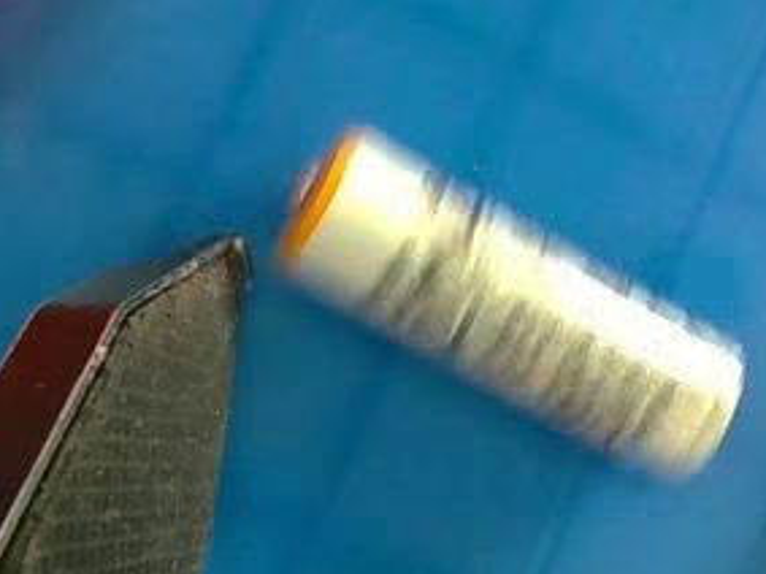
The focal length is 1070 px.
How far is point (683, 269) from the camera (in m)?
0.121
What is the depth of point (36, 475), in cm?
6.3
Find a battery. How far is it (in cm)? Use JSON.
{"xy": [518, 301], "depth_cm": 10.5}
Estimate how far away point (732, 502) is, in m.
0.122
